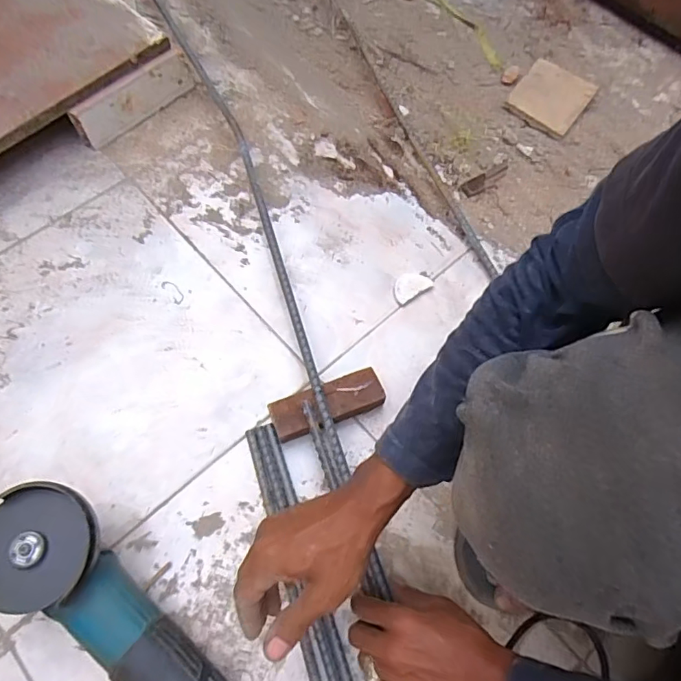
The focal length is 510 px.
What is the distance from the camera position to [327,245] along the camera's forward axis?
2.273 ft

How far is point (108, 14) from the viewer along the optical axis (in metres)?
0.746

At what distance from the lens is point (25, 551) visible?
44.2 cm

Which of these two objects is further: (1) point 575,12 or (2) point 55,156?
(1) point 575,12

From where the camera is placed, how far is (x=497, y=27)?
886 mm

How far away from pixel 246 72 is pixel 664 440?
2.755 ft

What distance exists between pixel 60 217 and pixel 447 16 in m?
0.731

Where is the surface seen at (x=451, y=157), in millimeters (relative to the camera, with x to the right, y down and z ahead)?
(164, -271, 757)

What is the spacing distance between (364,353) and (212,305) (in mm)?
201

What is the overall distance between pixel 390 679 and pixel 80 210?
66.6 centimetres

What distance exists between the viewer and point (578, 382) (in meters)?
0.199

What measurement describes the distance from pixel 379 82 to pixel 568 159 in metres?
0.311

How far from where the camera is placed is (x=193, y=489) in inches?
21.90

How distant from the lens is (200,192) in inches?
28.40

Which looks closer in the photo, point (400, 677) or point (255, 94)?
point (400, 677)

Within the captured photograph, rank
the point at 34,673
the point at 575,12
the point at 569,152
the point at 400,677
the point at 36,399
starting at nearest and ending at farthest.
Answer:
the point at 400,677, the point at 34,673, the point at 36,399, the point at 569,152, the point at 575,12

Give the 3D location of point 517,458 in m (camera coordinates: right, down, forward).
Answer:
(0.069, 0.046, 0.199)

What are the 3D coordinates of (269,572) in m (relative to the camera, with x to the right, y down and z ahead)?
(-0.050, 0.163, 0.359)

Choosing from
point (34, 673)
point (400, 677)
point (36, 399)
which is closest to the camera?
point (400, 677)

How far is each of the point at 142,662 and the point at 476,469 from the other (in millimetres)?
383

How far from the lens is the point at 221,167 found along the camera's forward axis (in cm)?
74.2

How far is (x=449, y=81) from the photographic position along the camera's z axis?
32.52 inches
